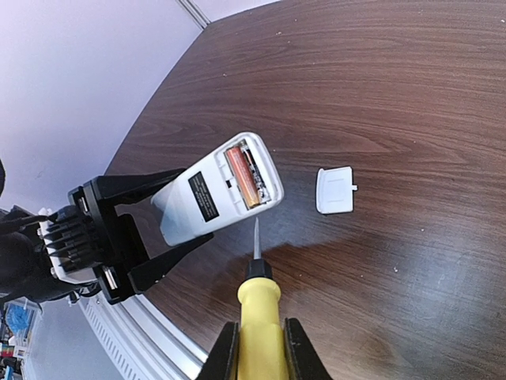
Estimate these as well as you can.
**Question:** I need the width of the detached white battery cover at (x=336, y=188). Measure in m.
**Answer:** Roughly 0.041 metres

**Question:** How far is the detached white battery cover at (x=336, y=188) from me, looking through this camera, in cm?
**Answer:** Roughly 26.4 centimetres

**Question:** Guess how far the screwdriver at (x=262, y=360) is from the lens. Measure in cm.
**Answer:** Roughly 6.8 centimetres

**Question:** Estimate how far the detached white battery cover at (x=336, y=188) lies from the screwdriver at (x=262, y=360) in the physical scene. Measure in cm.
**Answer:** Roughly 21.7 centimetres

